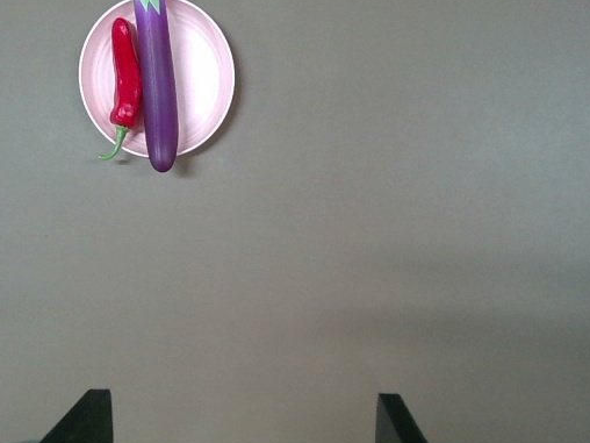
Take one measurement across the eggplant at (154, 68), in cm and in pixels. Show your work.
Physical size ≈ 3.7 cm
Endpoints: (140, 69), (171, 67)
Size in pixels = sqrt((171 - 140)^2 + (69 - 67)^2) = 31 px
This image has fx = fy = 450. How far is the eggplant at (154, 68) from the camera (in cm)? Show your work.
Depth = focal length * physical size / size in pixels = 450 * 3.7 / 31 = 53.7 cm
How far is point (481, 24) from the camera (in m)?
0.560
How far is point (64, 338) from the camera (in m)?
0.641
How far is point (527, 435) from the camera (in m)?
0.636
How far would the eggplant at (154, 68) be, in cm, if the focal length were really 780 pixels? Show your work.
Depth = focal length * physical size / size in pixels = 780 * 3.7 / 31 = 93.1 cm
